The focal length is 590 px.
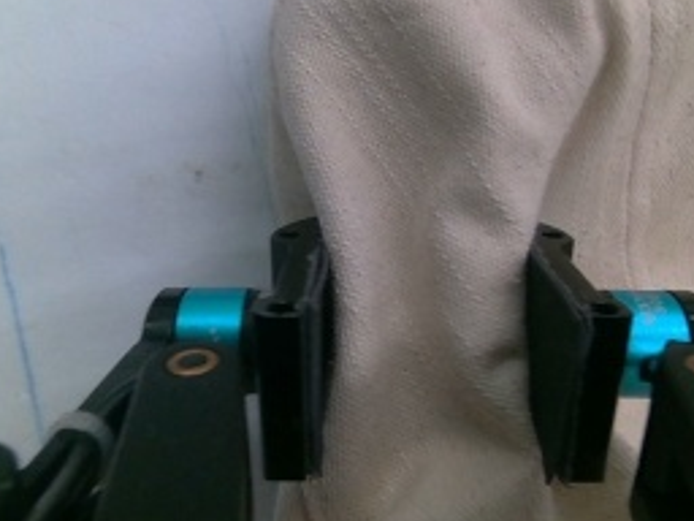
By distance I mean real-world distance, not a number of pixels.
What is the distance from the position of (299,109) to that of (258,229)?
0.131ft

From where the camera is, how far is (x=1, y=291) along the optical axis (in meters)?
0.113

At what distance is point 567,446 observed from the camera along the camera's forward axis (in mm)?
80

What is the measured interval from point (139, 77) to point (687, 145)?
115 millimetres

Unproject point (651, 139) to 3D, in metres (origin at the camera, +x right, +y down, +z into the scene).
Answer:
(0.059, -0.024, 0.112)

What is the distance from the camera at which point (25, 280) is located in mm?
115

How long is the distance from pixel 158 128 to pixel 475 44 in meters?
0.071

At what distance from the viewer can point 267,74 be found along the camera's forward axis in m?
0.131

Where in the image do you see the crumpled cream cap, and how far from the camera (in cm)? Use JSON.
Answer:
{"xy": [489, 118], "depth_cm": 8.6}

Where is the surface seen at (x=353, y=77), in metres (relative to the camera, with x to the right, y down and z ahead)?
(0.001, -0.028, 0.088)

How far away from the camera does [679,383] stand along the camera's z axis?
0.068 m

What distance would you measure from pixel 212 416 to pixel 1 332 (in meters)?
0.072

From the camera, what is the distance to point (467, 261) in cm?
8.9

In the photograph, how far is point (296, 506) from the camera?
90 mm

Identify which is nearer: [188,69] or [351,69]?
[351,69]

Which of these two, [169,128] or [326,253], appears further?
[169,128]

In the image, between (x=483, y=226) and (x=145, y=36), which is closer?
(x=483, y=226)

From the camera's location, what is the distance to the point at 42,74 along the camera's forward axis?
0.407 ft
